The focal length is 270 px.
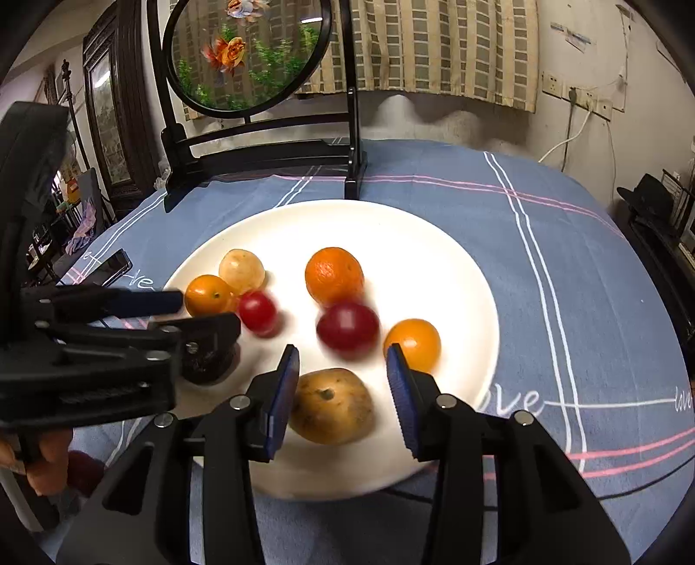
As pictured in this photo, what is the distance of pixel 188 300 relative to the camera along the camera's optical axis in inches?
6.67

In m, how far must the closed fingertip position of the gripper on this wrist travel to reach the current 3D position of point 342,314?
0.029

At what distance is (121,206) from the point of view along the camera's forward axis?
1.270 m

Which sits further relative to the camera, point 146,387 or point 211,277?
point 211,277

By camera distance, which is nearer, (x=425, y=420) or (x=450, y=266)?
(x=425, y=420)

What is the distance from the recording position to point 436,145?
17.67 inches

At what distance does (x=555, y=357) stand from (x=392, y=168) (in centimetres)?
34.2

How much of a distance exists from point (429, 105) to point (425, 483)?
3.357ft

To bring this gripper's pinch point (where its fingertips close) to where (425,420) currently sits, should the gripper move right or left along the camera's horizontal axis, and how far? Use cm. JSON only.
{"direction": "right", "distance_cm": 2.4}

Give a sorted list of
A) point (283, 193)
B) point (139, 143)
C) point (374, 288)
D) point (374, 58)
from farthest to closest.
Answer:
point (139, 143), point (374, 58), point (283, 193), point (374, 288)

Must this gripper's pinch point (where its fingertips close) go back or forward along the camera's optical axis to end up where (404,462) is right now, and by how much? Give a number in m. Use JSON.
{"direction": "back", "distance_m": 0.028}

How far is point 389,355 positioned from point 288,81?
38.1cm

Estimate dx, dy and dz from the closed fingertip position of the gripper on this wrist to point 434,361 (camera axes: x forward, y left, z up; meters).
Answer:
(0.012, -0.050, -0.008)

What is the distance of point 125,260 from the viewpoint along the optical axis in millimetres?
285

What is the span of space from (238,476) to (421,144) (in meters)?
0.551

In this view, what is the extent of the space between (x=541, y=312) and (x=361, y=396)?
16.1 centimetres

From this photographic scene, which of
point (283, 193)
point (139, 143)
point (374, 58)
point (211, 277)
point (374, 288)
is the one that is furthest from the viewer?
point (139, 143)

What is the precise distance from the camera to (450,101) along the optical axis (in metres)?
0.726

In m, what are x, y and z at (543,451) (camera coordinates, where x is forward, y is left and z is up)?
(0.048, -0.056, -0.047)

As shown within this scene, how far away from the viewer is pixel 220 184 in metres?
0.417

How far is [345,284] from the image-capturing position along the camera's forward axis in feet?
0.590

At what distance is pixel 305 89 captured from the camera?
2.347ft

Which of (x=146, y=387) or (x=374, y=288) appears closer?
(x=146, y=387)

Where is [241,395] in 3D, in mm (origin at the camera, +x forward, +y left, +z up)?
(81, 35, -38)

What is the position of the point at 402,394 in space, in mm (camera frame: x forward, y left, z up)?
(89, -21, -40)

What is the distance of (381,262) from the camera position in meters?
0.227

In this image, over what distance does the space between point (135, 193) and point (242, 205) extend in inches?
55.19
